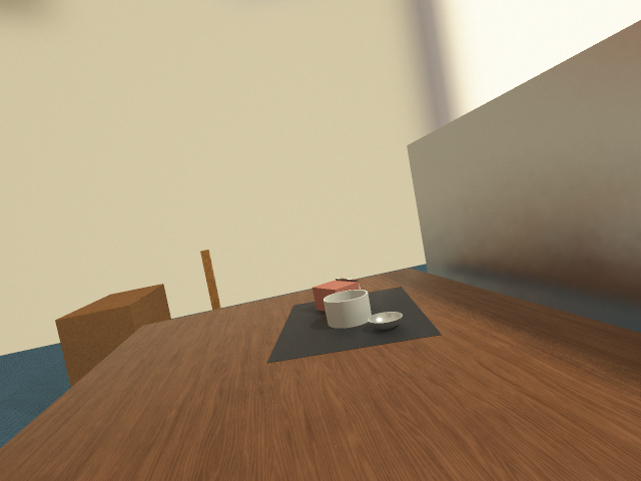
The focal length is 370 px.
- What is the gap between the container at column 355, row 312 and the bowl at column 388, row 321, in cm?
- Roughly 3.1 cm.
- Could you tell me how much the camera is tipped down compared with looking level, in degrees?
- Roughly 4 deg.
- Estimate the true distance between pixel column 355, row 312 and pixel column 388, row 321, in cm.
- Roughly 8.8 cm.
